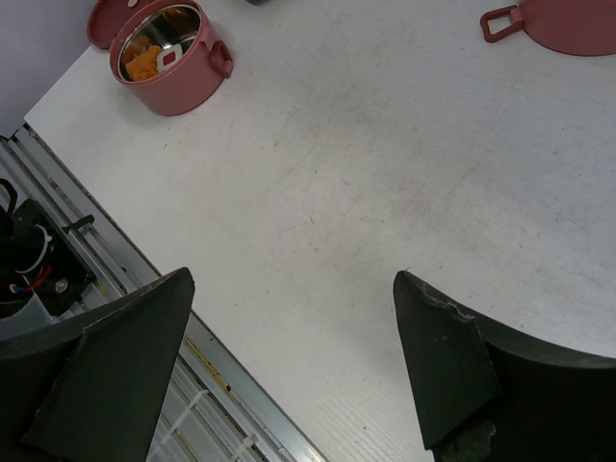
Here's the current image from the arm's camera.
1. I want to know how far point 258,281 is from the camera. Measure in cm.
~39.5 cm
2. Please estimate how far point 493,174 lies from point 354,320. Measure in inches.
~7.5 in
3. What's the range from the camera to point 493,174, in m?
~0.355 m
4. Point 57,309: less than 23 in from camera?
yes
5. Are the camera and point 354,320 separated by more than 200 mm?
yes
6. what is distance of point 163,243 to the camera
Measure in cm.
~45.2 cm
